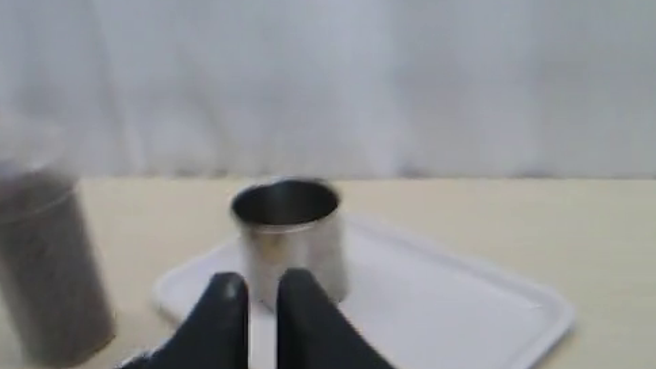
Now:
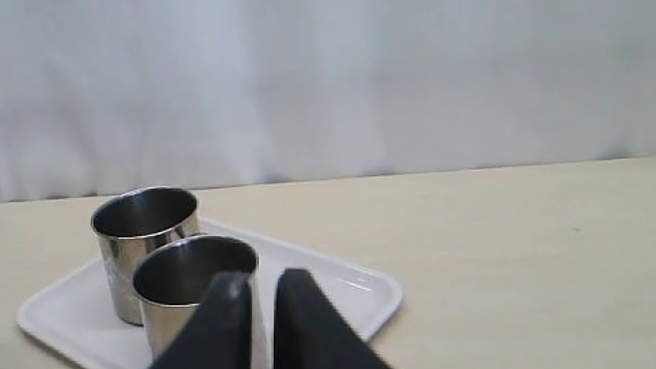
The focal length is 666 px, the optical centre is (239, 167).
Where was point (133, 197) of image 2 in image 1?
[272, 186]
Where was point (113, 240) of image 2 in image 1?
[251, 227]
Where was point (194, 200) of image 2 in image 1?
[338, 195]
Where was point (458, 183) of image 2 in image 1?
[631, 193]
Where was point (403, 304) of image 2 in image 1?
[574, 327]
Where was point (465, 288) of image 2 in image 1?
[645, 315]
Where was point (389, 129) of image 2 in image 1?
[552, 127]
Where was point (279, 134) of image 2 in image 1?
[424, 126]
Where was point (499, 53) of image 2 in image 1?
out of view
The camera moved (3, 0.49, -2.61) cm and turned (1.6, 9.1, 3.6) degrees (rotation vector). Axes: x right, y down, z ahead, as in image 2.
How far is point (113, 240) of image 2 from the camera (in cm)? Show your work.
In image 1: (251, 227)
Lens distortion: small
Without the rotation = (251, 227) rotated by (-1.6, -9.1, -3.6) degrees = (149, 249)
Shift in x = 149 - 113 = 36 px
Pixels from centre = 149 - 239 = -90 px
Depth = (focal length * move right - pixels from centre * move ahead) / shift = (666 * 3 - (-90) * (-2.61)) / 36 = (1998 - 234.9) / 36 = 1763.1 / 36 = 49.0 cm
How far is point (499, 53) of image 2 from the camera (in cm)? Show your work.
In image 1: out of view, so can't triangulate
Estimated depth ≈ 63.8 cm
